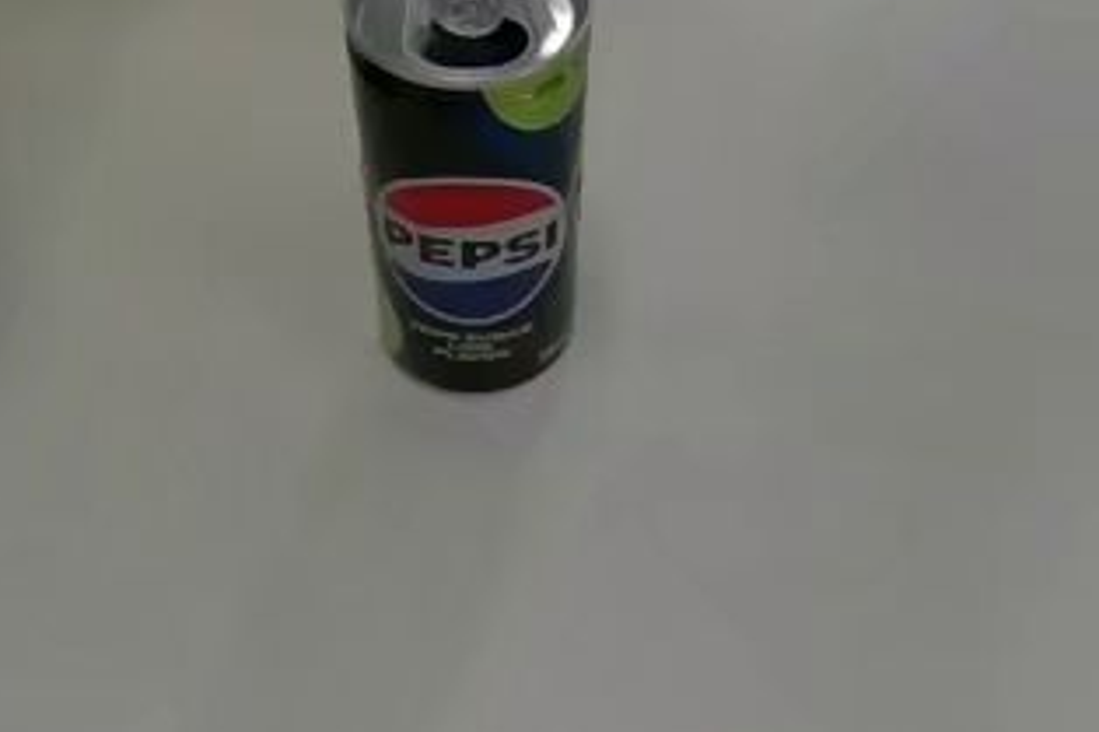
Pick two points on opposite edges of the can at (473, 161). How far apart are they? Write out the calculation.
Real size ≈ 4.8 cm
Endpoints: (362, 161), (579, 161)
Size in the image = 579 - 362 = 217 px
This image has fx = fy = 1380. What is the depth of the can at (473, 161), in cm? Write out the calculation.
Distance from the camera = focal length * real size / size in the image = 1380 * 4.8 / 217 = 30.5 cm
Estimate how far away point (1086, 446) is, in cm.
35.5
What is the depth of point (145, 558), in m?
0.334
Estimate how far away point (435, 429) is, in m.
0.355
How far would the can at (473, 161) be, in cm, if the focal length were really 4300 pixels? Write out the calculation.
Distance from the camera = focal length * real size / size in the image = 4300 * 4.8 / 217 = 95.1 cm
